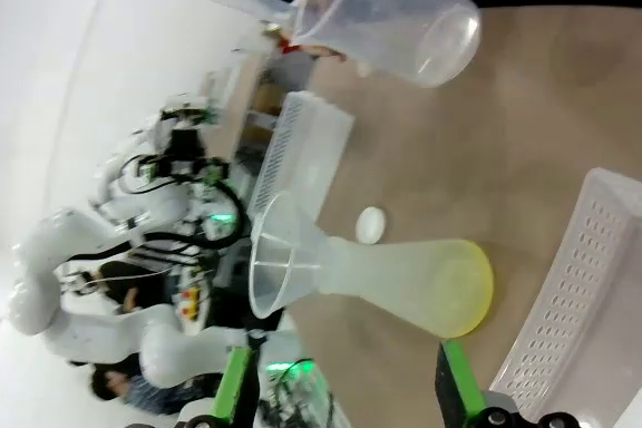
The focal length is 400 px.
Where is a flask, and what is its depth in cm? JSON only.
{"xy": [385, 280], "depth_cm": 33.2}
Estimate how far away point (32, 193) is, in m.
3.500
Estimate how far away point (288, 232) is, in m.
0.335
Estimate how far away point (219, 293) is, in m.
2.076
